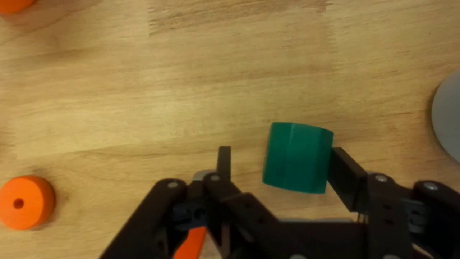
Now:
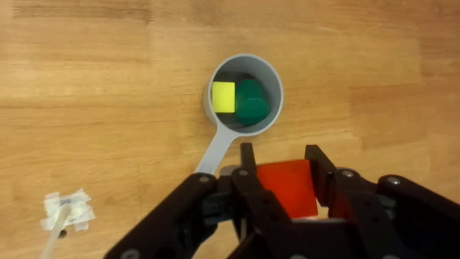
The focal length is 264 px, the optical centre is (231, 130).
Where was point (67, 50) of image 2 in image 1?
[215, 68]
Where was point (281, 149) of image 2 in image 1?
out of view
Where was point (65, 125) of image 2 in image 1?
hidden
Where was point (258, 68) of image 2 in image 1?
out of view
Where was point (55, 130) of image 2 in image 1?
hidden
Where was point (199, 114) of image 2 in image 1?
[424, 147]
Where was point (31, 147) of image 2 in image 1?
hidden
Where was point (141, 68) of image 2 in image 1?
[319, 79]
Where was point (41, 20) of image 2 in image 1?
[182, 32]
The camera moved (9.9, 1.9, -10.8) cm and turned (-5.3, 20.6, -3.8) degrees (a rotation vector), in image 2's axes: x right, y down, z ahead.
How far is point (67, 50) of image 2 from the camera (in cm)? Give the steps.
Match in image 1: (215, 68)
Lens distortion: small
Without the rotation = (215, 68) rotated by (5.3, -20.6, 3.8) degrees = (117, 30)
Parallax in x = 117 - 67 = 50 px
Pixels from centre = 117 - 231 = -114 px
Depth = (focal length × move right - pixels from centre × move ahead) / parallax = (264 × 9.9 - (-114) × (-10.8)) / 50 = (2613.6 - 1231.2) / 50 = 1382.4 / 50 = 27.6 cm
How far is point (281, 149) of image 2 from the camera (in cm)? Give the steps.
Match in image 1: out of view, so can't triangulate
Estimated depth ≈ 36.1 cm
